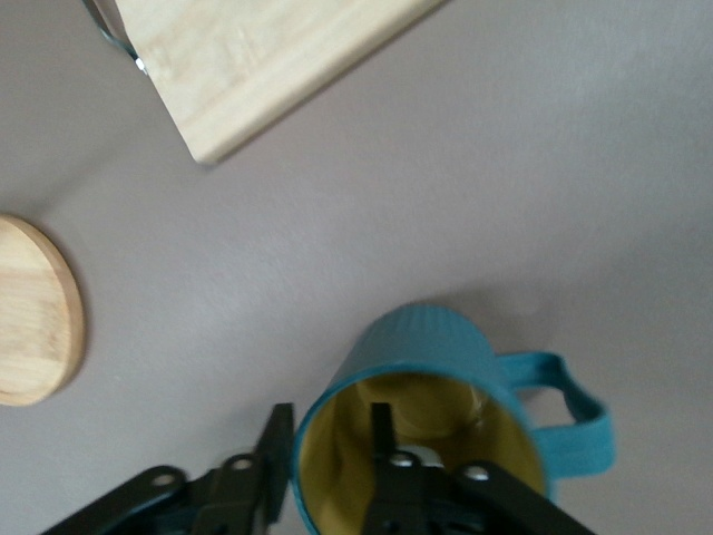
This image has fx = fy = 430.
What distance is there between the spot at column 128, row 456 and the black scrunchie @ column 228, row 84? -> There isn't a black scrunchie in this view.
How far from the spot at column 452, row 487 is the spot at column 419, row 466? -> 0.4in
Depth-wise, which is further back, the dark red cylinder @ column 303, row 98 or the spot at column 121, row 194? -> I don't see the dark red cylinder anywhere in the frame.
What's the z-distance of the dark teal mug @ column 429, row 430 from the camera? -> 9.1in
How far are the spot at column 39, row 173 and the spot at column 274, row 132 from each other? -> 7.1in
